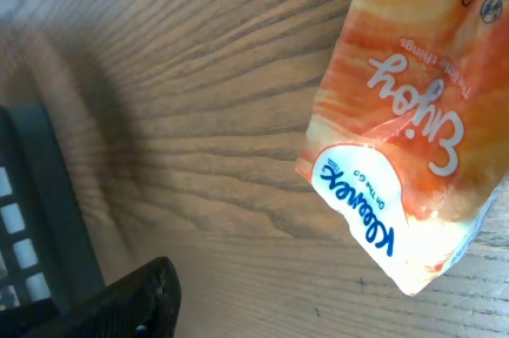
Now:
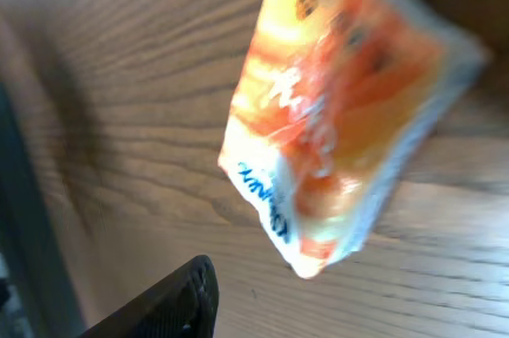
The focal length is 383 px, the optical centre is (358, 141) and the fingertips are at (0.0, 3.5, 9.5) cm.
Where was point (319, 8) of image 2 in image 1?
out of view
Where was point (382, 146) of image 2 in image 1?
out of view
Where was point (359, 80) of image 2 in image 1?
[498, 57]
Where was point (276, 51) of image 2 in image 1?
[378, 34]
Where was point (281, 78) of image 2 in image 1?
[383, 65]
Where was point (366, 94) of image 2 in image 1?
out of view
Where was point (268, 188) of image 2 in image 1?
[360, 193]
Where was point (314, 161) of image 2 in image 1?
[428, 157]
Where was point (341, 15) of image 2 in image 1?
out of view
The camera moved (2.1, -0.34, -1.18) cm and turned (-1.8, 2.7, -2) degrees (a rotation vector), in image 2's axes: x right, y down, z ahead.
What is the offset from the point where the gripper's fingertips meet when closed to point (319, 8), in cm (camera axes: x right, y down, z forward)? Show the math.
Same point in image 1: out of view, so can't triangulate
Depth ≈ 8.1 cm
Right of the camera = (x - centre x) · depth / focal length = (319 - 358) · 8.1 / 383 = -0.8 cm
Down from the camera = (y - centre y) · depth / focal length = (8 - 141) · 8.1 / 383 = -2.8 cm
From the fingertips = (right, down, depth) - fingertips = (-0.8, -2.8, 8.1) - (0.0, 3.5, 9.5) = (-0.8, -6.3, -1.4) cm
Would the fingertips close on that exact spot? no
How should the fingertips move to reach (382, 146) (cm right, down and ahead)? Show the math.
Same point in image 1: out of view, so can't triangulate
Depth ≈ 7.8 cm
Right of the camera = (x - centre x) · depth / focal length = (382 - 358) · 7.8 / 383 = 0.5 cm
Down from the camera = (y - centre y) · depth / focal length = (146 - 141) · 7.8 / 383 = 0.1 cm
From the fingertips = (right, down, depth) - fingertips = (0.5, 0.1, 7.8) - (0.0, 3.5, 9.5) = (0.5, -3.4, -1.7) cm
Would the fingertips close on that exact spot? no
